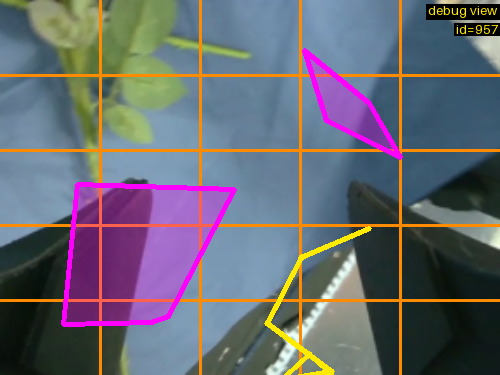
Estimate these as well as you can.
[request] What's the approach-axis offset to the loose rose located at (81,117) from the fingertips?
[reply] ~7.7 centimeters
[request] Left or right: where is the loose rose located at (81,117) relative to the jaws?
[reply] left
